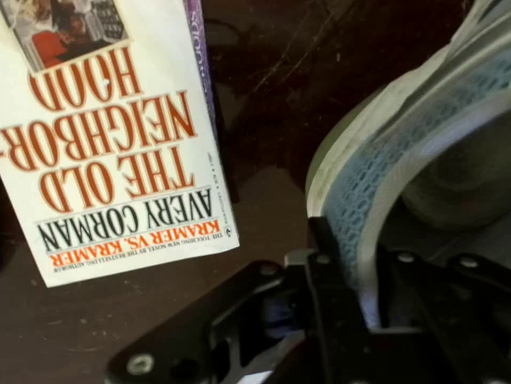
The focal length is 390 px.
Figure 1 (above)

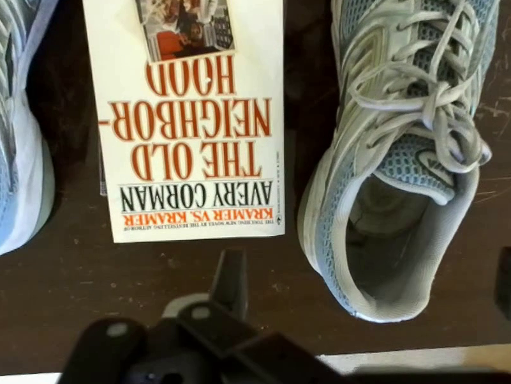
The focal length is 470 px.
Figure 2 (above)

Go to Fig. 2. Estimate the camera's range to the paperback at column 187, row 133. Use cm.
27.5

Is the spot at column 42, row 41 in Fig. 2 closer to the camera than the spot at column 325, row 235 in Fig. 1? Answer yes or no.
no

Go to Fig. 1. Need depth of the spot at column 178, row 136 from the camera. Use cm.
19.0

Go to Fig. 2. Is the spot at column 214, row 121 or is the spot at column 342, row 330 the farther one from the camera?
spot at column 342, row 330

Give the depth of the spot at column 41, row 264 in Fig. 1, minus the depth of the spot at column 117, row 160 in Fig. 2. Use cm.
-6.9

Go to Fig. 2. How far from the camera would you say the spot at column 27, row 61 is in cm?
27.5

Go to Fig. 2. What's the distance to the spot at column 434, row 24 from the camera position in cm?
23.1

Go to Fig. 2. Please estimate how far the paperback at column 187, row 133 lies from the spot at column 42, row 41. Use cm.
11.5

